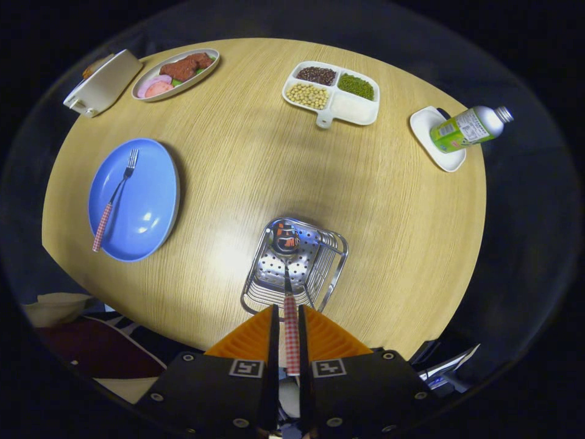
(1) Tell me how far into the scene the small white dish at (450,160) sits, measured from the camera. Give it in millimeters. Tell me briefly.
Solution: The small white dish at (450,160) lies at roughly 266 mm from the camera.
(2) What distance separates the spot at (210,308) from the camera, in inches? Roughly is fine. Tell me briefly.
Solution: The range from the camera to the spot at (210,308) is 10 in.
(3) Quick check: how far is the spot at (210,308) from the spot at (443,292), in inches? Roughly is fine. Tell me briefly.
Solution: The real-world distance between the spot at (210,308) and the spot at (443,292) is approximately 16 in.
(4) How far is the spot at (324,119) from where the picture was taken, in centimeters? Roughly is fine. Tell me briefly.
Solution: The camera sees the spot at (324,119) at a depth of 24 cm.
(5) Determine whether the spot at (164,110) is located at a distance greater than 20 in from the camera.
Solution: no
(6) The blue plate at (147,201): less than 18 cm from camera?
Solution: no
